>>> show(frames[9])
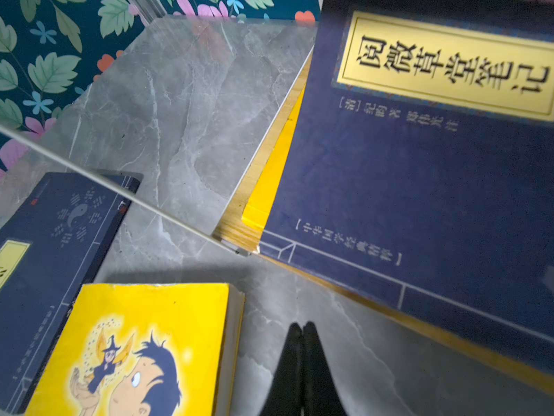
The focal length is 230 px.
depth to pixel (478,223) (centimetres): 8
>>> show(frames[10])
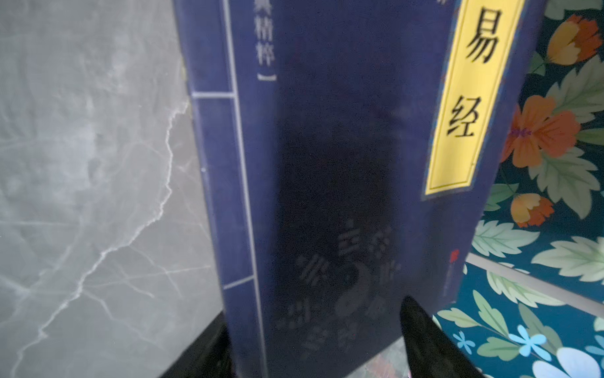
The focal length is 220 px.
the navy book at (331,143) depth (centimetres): 7
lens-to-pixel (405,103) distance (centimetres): 8
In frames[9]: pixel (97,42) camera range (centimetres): 46
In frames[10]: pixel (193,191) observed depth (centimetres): 13
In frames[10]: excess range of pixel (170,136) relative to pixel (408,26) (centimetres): 5
